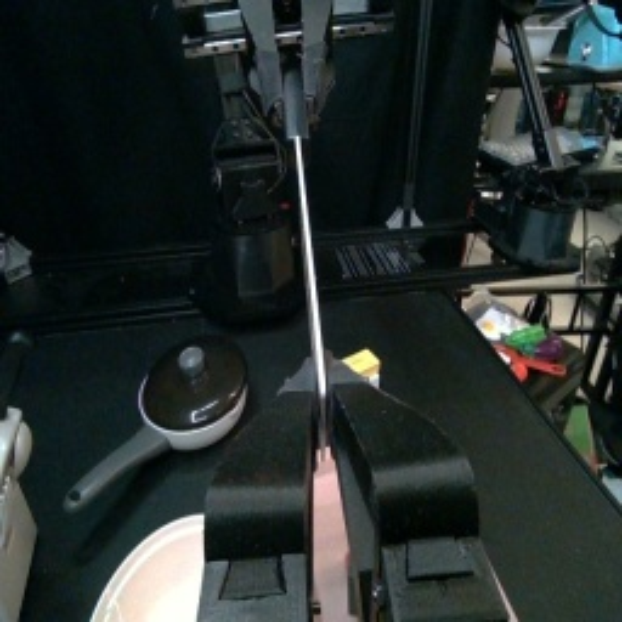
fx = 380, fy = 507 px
[request] Depth reading at the spot at pixel (125, 47) in mm?
[reply] About 638 millimetres.
[request] Find the difference in distance from the camera, the spot at pixel (142, 224) versus the small dark pan located at (190, 397). Report lengths in mm.
[reply] About 347 millimetres.
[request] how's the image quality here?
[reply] dim and a bit soft/grainy
[request] Compute the depth of the spot at pixel (492, 479) in camera coordinates. Report lengths in mm.
[reply] About 387 millimetres.
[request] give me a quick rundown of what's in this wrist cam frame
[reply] Black gripper jaws are in the foreground over a dark tabletop, lined up with a thin metal rod that runs up to another gripper at the top. A lidded pan with a grey handle sits on the left, with part of a pale round container below it. Behind are black curtains and robot arm hardware, with shelves and a bin of colorful items off to the right.
